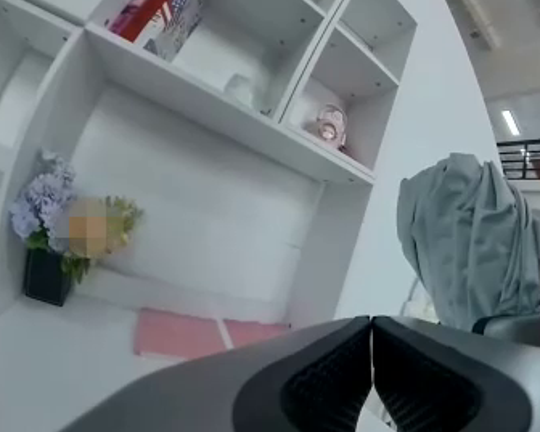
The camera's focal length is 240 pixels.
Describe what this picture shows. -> A tilted view of a white shelving unit with flowers in a dark pot, pink flat items and a few small things on its shelves, with grey cloth to the right and a gripper with black fingertips at the bottom.
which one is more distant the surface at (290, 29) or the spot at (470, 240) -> the surface at (290, 29)
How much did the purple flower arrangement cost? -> Can't tell from the photo.
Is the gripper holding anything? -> No, the gripper doesn't appear to be holding anything.
